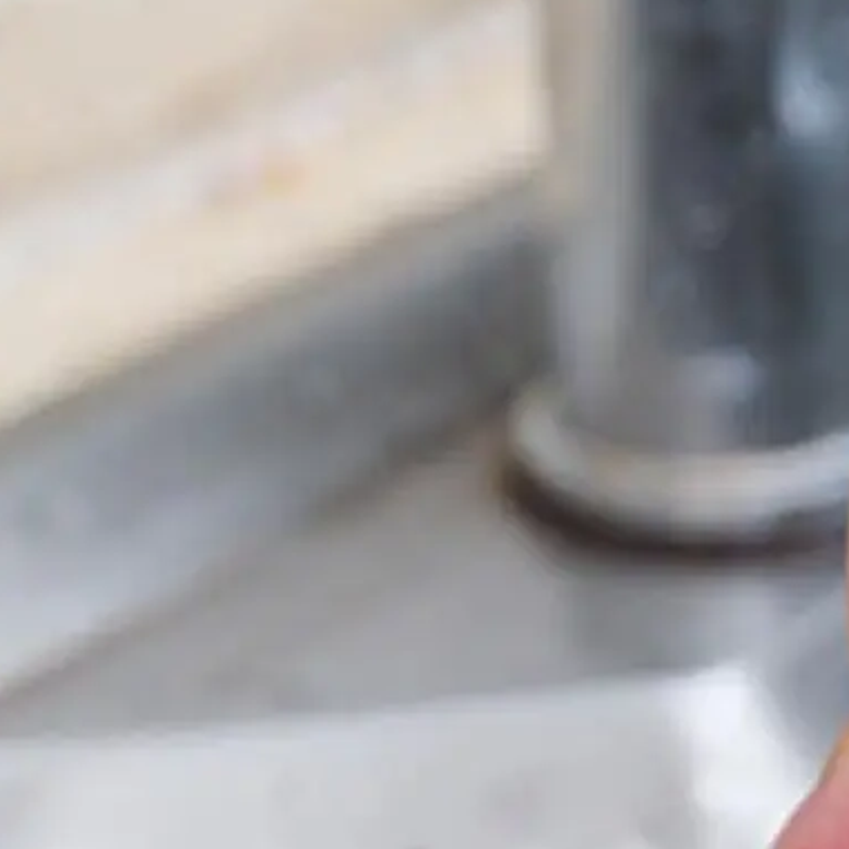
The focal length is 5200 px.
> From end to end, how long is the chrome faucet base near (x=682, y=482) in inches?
2.0 inches
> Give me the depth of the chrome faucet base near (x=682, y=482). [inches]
30.2 inches
